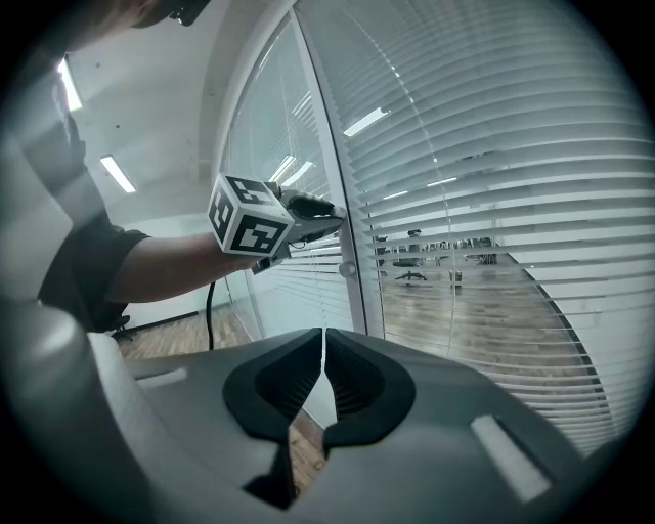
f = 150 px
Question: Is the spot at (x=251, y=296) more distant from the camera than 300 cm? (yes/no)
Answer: No.

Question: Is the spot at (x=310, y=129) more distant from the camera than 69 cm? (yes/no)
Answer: No.

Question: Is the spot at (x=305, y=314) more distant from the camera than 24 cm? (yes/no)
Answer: Yes.

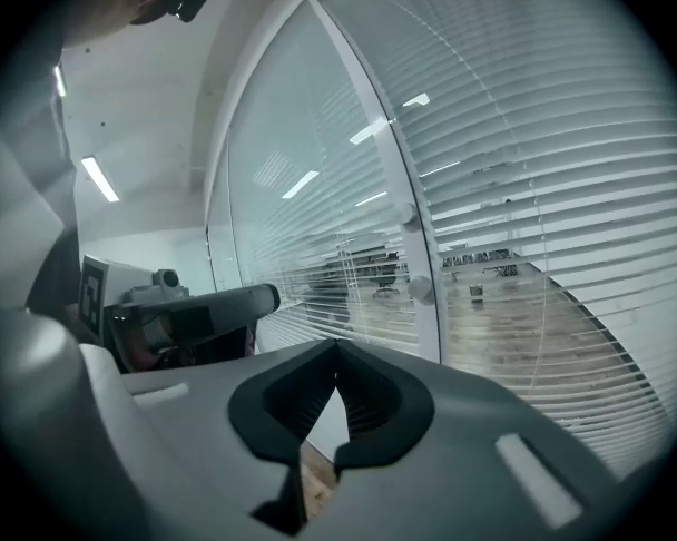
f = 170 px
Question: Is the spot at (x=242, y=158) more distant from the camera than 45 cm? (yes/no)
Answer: Yes.

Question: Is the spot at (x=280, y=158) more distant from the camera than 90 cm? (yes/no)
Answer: No.

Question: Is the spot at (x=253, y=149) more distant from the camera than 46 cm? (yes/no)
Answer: Yes.

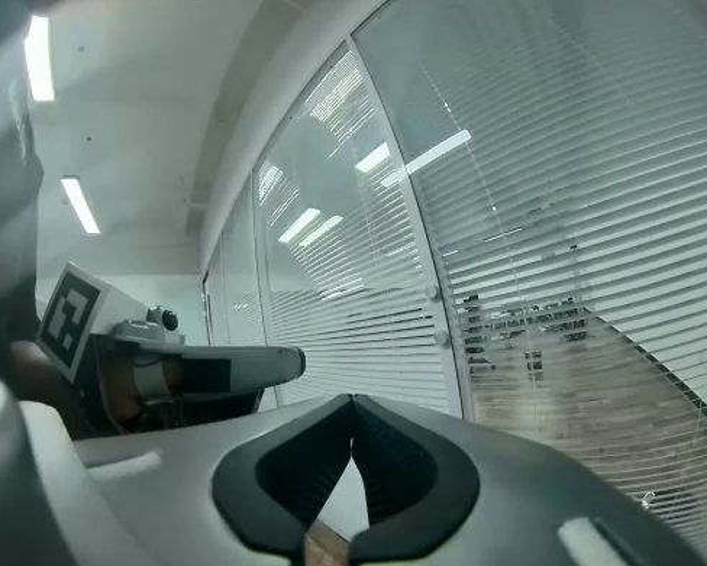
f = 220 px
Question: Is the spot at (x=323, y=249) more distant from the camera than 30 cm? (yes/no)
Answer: Yes.

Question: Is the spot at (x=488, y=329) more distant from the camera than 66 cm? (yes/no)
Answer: No.

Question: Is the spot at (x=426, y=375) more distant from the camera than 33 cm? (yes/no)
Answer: Yes.

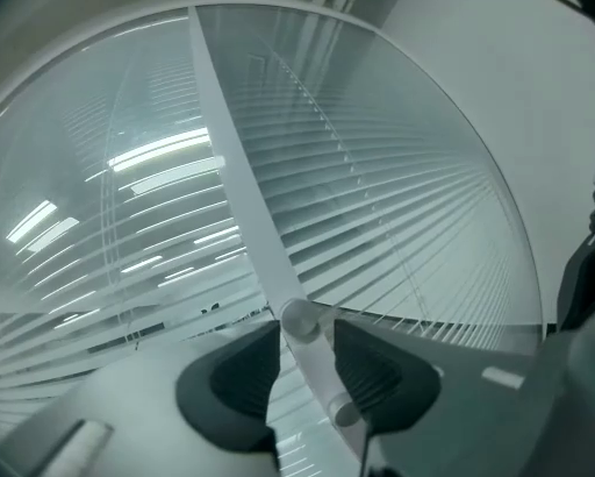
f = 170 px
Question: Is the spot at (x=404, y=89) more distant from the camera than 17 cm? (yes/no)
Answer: Yes.

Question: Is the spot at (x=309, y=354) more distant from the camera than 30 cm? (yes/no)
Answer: No.

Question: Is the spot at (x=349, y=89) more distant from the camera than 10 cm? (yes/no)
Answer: Yes.

